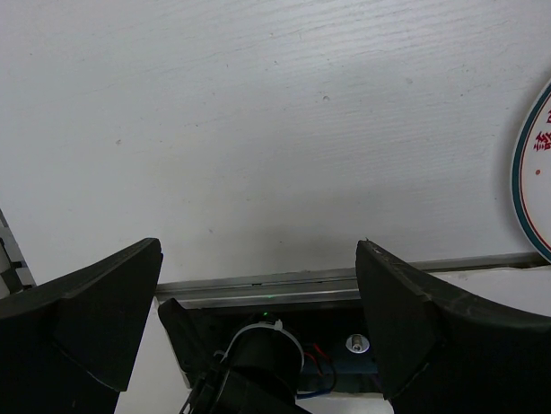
Which is at a greater distance from the camera, the spot at (6, 251) or the orange-lined plate at (537, 168)? Tell me briefly.
Answer: The spot at (6, 251) is more distant.
Camera-to-spot at (190, 289) range? In cm, please. Tell me briefly.
Answer: 32.2 cm.
Give me the depth of the spot at (312, 344). In cm, please. Tell me briefly.
Answer: 31.0 cm, roughly.
What distance separates the spot at (35, 67) from the camera? In cm, please. Tell me briefly.
Answer: The spot at (35, 67) sits about 27.7 cm away.
need distance the orange-lined plate at (537, 168) to the spot at (126, 395)
In cm, please. Tell me briefly.
Answer: It comes to 44.3 cm.
how far away is the spot at (514, 230) from the spot at (312, 344)
In cm, please. Tell me briefly.
Answer: Roughly 18.2 cm in a straight line.
What's the range from the camera to the spot at (544, 269)? In cm, please. Tell me briefly.
Answer: About 25.0 cm.
